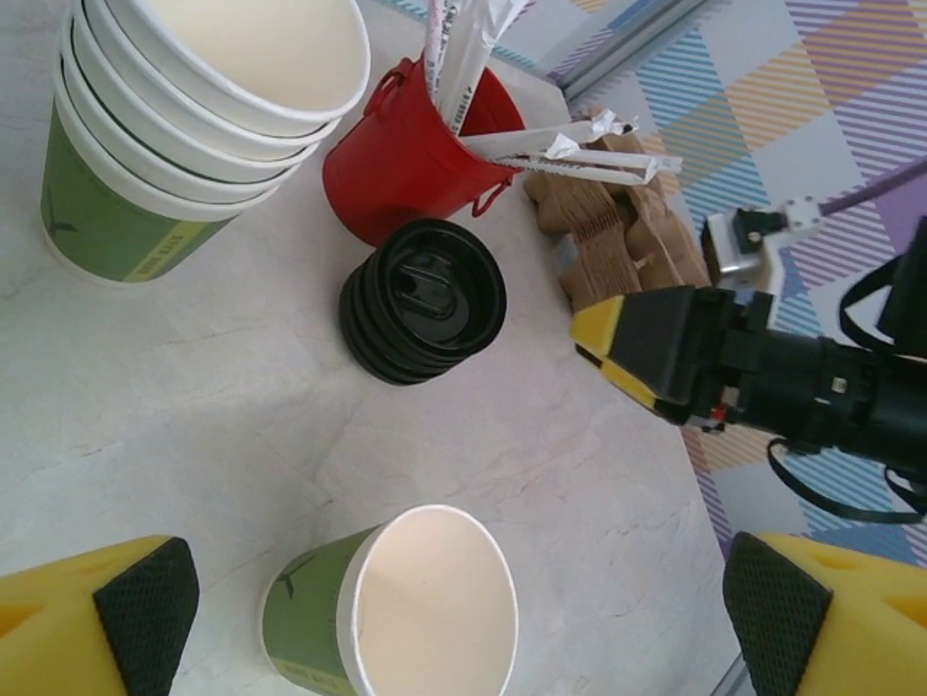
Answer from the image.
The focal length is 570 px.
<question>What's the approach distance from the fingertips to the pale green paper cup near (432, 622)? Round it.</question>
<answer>12 centimetres.</answer>
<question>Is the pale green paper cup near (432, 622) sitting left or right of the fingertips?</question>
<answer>Left.</answer>
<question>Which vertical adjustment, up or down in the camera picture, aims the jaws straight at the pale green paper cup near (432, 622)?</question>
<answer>Down.</answer>
